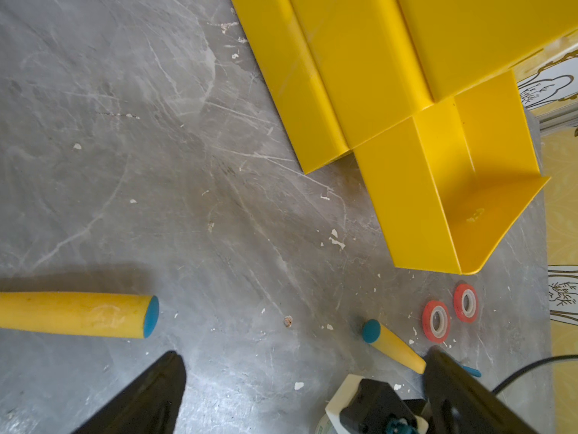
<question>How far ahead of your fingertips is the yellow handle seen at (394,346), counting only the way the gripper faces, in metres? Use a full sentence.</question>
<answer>Moving straight along its axis, the tool tip reaches the level of the yellow handle seen at (394,346) after 0.137 metres.</answer>
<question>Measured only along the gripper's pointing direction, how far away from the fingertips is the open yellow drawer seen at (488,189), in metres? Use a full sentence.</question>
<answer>Projected onto the approach axis, the distance from the fingertips to the open yellow drawer seen at (488,189) comes to 0.214 metres.</answer>
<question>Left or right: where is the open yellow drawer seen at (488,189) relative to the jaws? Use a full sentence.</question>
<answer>To bring the tool in line with the open yellow drawer seen at (488,189), nudge it right.</answer>
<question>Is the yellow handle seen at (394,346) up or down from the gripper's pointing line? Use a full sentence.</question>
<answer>In the gripper frame, the vertical direction toward the yellow handle seen at (394,346) is down.</answer>
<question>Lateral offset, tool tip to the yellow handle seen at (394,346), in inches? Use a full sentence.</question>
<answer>The off-center distance of the yellow handle seen at (394,346) from the gripper centerline is 4.2 inches right.</answer>
